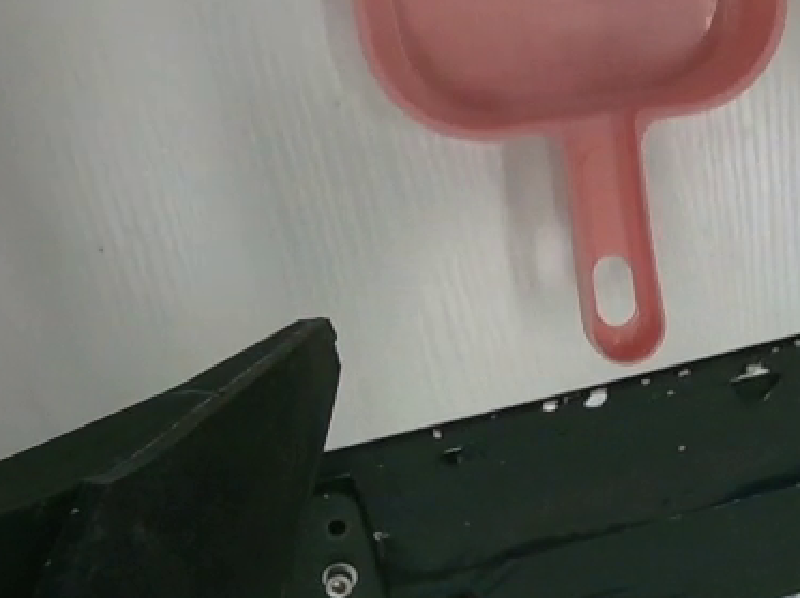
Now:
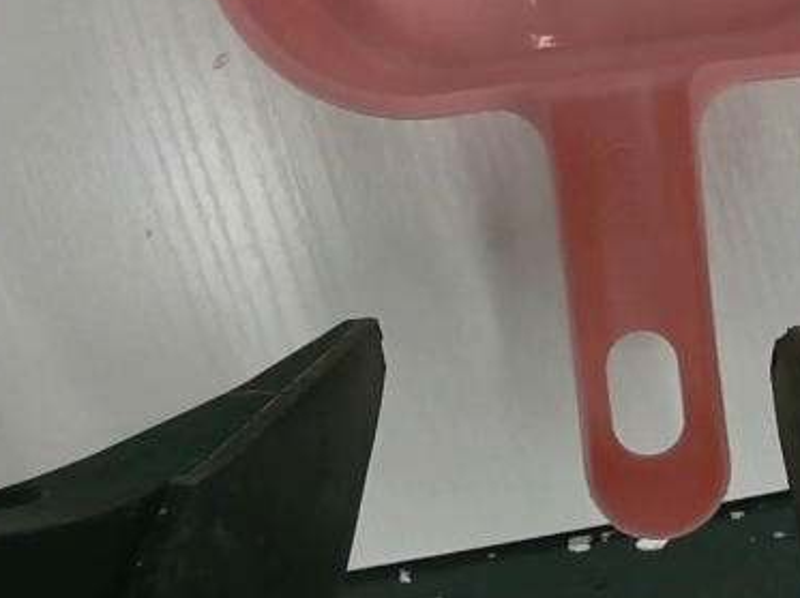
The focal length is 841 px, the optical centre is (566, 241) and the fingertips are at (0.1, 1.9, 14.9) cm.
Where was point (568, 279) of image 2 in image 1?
[570, 228]
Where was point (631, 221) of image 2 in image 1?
[609, 197]
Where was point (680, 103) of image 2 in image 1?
[629, 128]
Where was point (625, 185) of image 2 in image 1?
[605, 178]
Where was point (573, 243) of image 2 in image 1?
[572, 207]
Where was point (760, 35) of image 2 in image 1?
[663, 95]
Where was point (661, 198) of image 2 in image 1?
[623, 185]
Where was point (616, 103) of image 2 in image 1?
[592, 128]
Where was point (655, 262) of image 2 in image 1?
[621, 218]
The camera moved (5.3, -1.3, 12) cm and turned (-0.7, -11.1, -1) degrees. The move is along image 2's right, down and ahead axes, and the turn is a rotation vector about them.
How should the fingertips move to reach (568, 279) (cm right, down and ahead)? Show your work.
Same point in image 1: (570, 228)
Lens distortion: small
With the camera's turn undone = (570, 228) rotated by (0.7, 11.1, 1) degrees = (735, 219)
Shift in x = 735 − 568 = 167 px
Pixels from centre = 735 − 566 = 169 px
Depth = (focal length × move right − pixels from centre × move ahead) ÷ shift = (841 × 5.3 − 169 × 12) ÷ 167 = (4457.3 − 2028) ÷ 167 = 2429.3 ÷ 167 = 14.5 cm
Right of the camera = (x − centre x) × depth ÷ focal length = (568 − 566) × 14.5 ÷ 841 = 0.0 cm
Down from the camera = (y − centre y) × depth ÷ focal length = (279 − 241) × 14.5 ÷ 841 = 0.7 cm
From the fingertips = (right, down, depth) − fingertips = (0.0, 0.7, 14.5) − (0.1, 1.9, 14.9) = (-0.1, -1.2, -0.4) cm
Between the fingers? maybe
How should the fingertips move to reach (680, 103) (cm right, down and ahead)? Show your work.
Same point in image 1: (629, 128)
Lens distortion: small
With the camera's turn undone = (629, 128) rotated by (0.7, 11.1, 1) degrees = (800, 116)
Shift in x = 800 − 680 = 120 px
Pixels from centre = 800 − 566 = 234 px
Depth = (focal length × move right − pixels from centre × move ahead) ÷ shift = (841 × 5.3 − 234 × 12) ÷ 120 = (4457.3 − 2808) ÷ 120 = 1649.3 ÷ 120 = 13.7 cm
Right of the camera = (x − centre x) × depth ÷ focal length = (680 − 566) × 13.7 ÷ 841 = 1.9 cm
Down from the camera = (y − centre y) × depth ÷ focal length = (103 − 241) × 13.7 ÷ 841 = -2.2 cm
From the fingertips = (right, down, depth) − fingertips = (1.9, -2.2, 13.7) − (0.1, 1.9, 14.9) = (1.8, -4.1, -1.2) cm
Between the fingers? no
